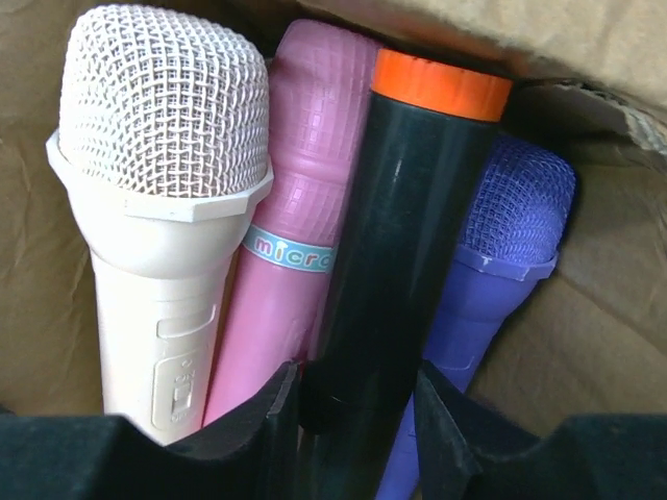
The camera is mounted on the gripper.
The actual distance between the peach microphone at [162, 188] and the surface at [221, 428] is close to 0.050 m.
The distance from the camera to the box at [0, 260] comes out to 0.117 m.
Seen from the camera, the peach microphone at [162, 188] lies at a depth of 0.097 m.
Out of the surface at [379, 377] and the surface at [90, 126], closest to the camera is the surface at [90, 126].
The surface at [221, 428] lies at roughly 0.084 m from the camera.
